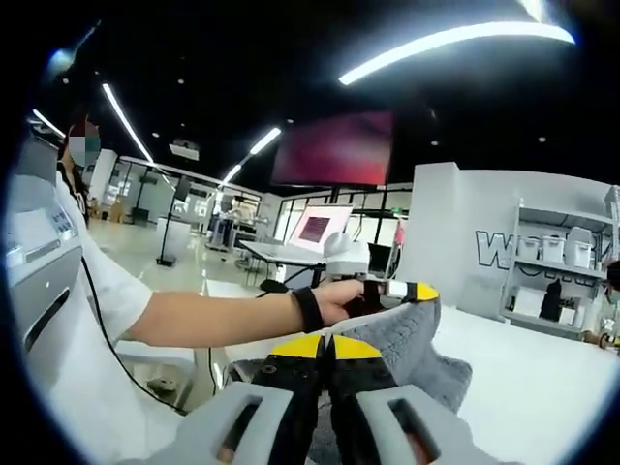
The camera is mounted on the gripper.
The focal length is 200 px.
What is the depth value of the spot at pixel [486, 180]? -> Estimated at 2.2 metres.
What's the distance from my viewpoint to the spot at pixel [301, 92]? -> The depth is 2.2 metres.
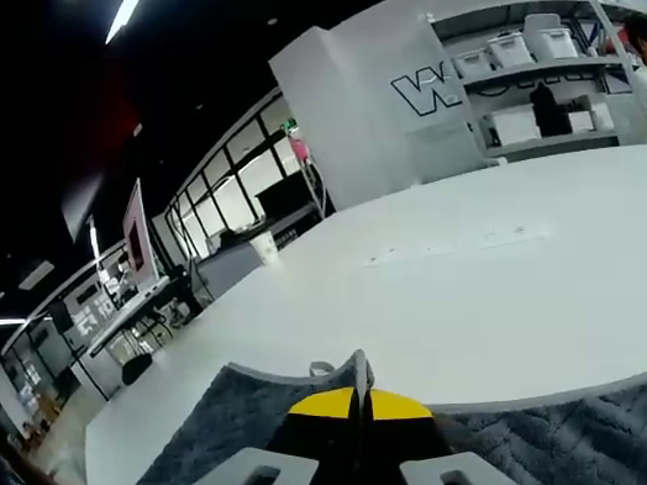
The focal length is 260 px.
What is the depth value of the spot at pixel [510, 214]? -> Estimated at 0.3 metres.
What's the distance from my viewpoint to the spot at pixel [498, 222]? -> The depth is 0.3 metres.
